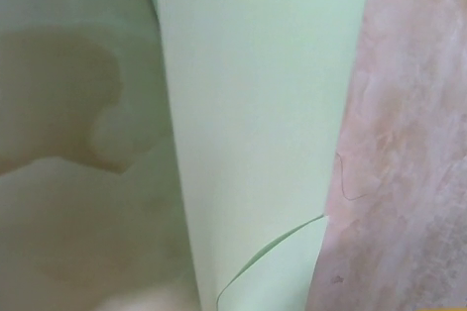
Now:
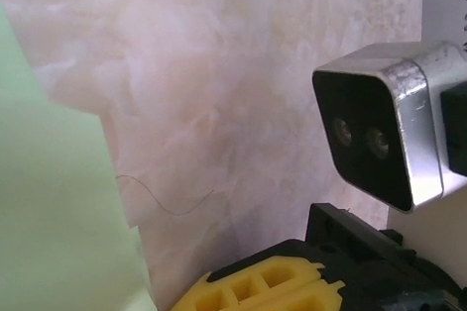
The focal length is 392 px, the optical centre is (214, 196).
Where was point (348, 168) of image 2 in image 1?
moved
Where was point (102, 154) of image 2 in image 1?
[335, 129]
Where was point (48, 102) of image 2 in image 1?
[331, 80]
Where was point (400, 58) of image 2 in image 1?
moved
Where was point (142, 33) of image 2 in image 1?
[383, 60]
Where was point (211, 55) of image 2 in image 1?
[406, 95]
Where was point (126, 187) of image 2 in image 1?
[334, 159]
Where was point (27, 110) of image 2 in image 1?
[322, 80]
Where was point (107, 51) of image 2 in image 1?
[365, 63]
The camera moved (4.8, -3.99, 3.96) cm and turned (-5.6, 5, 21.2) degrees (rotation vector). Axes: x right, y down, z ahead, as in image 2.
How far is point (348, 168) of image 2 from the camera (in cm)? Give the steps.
In image 1: it moved, so can't triangulate
Depth ≈ 11.8 cm
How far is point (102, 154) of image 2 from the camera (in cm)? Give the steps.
In image 1: (335, 129)
Lens distortion: small
With the camera's turn undone = (335, 129) rotated by (5.6, -5, -21.2) degrees = (262, 58)
Parallax in x = 262 - 102 = 160 px
Pixels from centre = 262 - 214 = 48 px
Depth = (focal length * move right - pixels from centre * move ahead) / parallax = (392 * 4.8 - 48 * 3.96) / 160 = (1881.6 - 190.08) / 160 = 1691.52 / 160 = 10.6 cm
